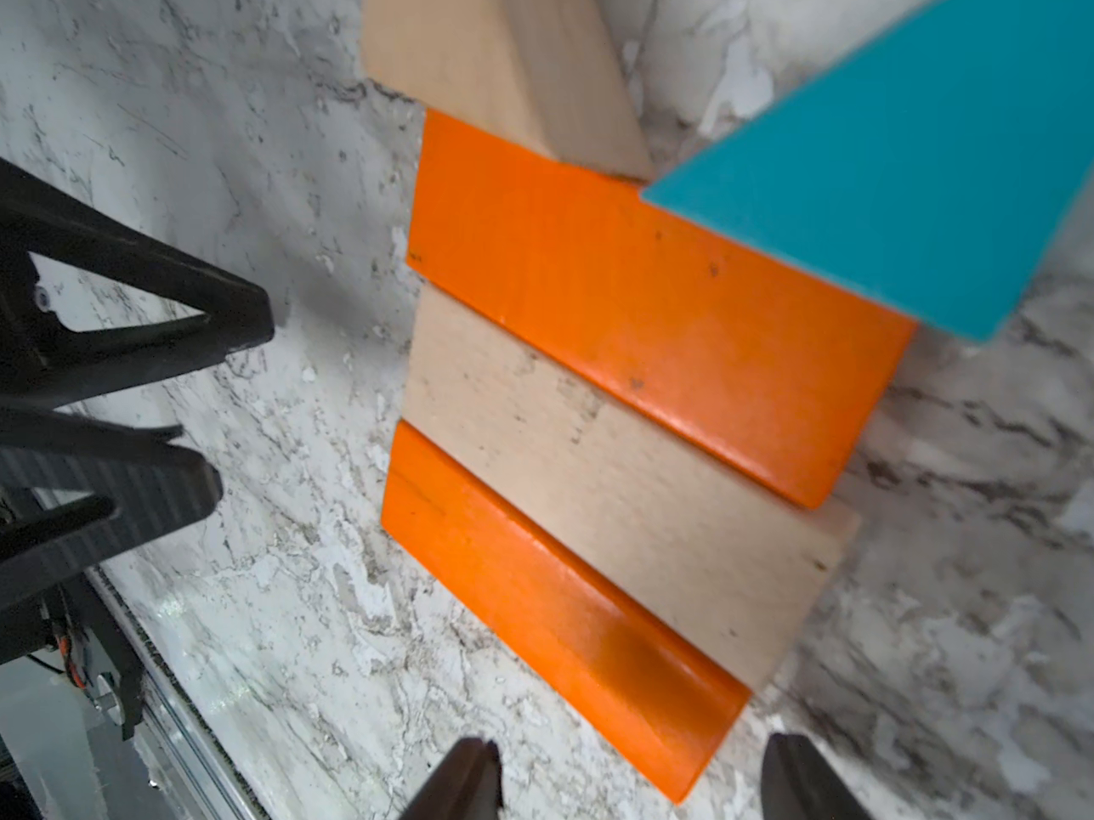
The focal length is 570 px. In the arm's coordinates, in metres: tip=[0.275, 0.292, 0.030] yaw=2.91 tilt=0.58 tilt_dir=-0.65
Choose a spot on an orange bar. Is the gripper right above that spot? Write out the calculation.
Orange bar: pixel (659, 698)
Where the gripper would land: (641, 745)
Offset right in the image ≈ 0.004 m
Offset up in the image ≈ 0.010 m
Image right, in the arm's axes = (cos(yaw), sin(yaw)) = (cos(2.91), sin(2.91)) = (-0.973, 0.230)
Image up, in the arm's axes = (-sin(yaw), cos(yaw)) = (-0.230, -0.973)
Move = offset right · image right + offset up · image up = 0.004 · (-0.973, 0.230) + 0.010 · (-0.230, -0.973) = (-0.006, -0.009) m
Target = tip + move = (0.275, 0.292) + (-0.006, -0.009) = (0.269, 0.283) m
Distance to move = √((-0.006)² + (-0.009)²) = 0.011 m
Lined up (within 0.02 m)? 0.011 < 0.02, so yes
